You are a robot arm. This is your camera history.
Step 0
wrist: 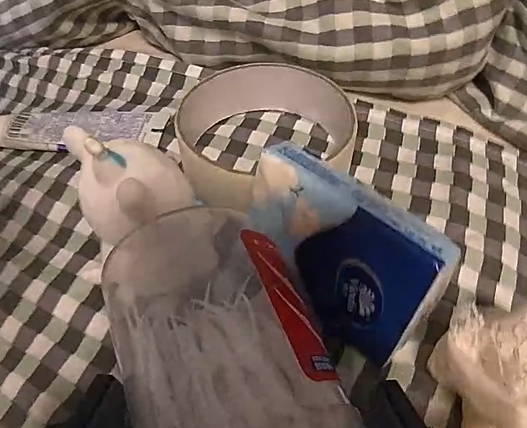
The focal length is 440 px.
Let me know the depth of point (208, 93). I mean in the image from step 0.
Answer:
23 cm
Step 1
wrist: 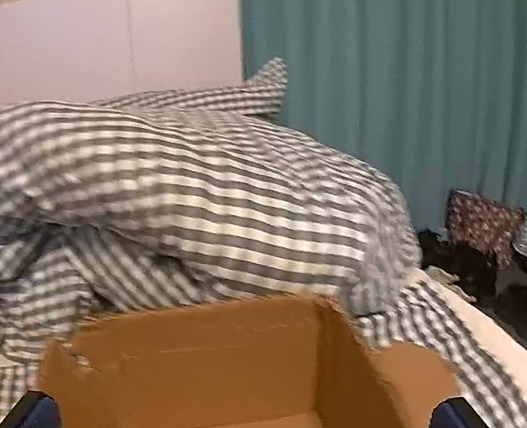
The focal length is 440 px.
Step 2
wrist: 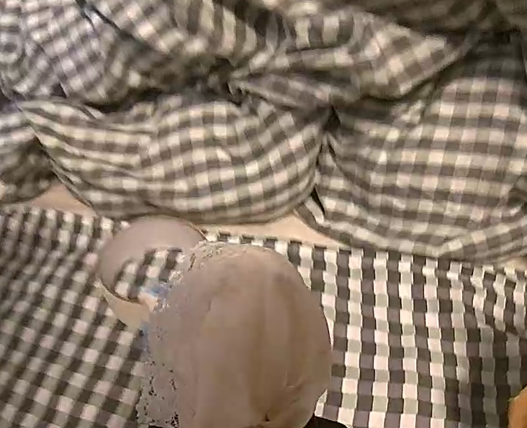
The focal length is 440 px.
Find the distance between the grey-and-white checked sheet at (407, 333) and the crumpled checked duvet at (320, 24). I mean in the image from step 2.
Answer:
23 cm
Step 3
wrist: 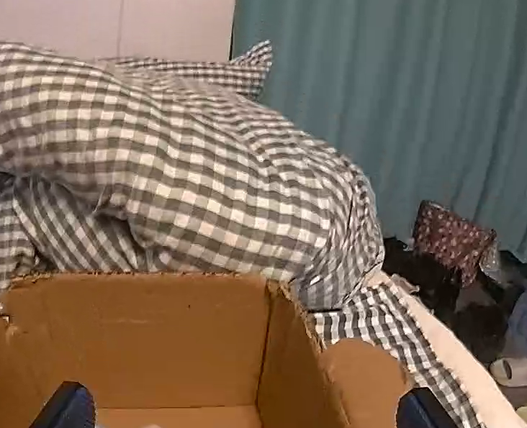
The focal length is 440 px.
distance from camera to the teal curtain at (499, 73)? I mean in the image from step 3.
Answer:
186 cm
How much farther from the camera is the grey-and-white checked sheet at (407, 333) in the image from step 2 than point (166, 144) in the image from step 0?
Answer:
7 cm
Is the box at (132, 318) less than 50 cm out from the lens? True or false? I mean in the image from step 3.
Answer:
true
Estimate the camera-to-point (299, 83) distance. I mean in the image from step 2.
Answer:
32 cm
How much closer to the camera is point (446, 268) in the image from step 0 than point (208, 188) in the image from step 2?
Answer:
24 cm
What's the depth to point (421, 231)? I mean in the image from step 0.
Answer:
13 cm
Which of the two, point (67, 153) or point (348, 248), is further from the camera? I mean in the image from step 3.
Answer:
point (348, 248)
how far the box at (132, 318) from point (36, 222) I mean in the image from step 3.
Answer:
19 cm
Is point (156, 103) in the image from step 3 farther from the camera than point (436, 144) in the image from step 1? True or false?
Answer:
false
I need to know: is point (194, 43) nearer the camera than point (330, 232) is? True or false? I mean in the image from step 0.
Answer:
false
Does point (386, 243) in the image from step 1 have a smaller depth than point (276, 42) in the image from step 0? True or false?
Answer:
false
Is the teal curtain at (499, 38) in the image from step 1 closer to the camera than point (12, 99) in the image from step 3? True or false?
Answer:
false
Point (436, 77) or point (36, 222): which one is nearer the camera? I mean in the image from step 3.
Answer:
point (36, 222)
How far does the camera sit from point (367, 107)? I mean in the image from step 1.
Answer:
175 cm
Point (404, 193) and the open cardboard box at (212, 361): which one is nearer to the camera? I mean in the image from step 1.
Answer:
the open cardboard box at (212, 361)
